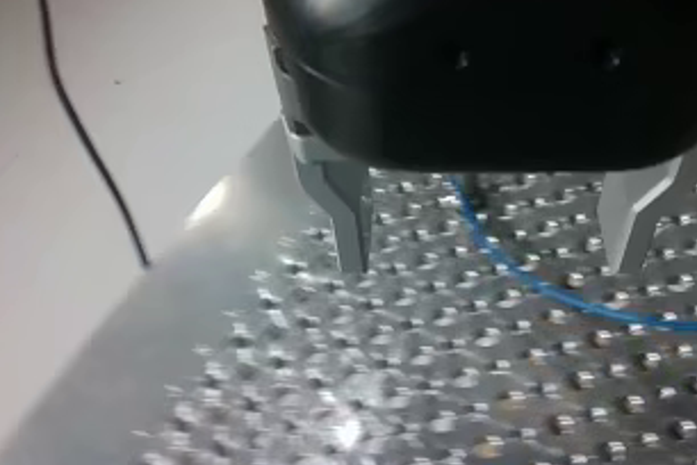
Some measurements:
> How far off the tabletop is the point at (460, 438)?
0.0cm
